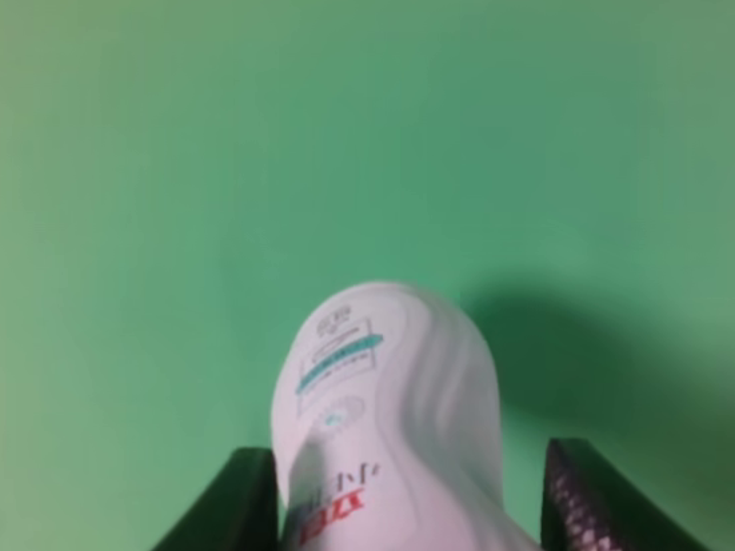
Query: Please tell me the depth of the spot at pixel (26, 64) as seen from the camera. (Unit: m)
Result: 0.239m
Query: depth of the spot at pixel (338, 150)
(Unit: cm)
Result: 23.5cm
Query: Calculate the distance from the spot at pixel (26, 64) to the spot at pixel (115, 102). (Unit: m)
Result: 0.028m
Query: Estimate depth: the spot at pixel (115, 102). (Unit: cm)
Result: 23.9cm
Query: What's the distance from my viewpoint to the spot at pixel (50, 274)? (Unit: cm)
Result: 25.4cm
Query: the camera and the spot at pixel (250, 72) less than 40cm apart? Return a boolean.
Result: true
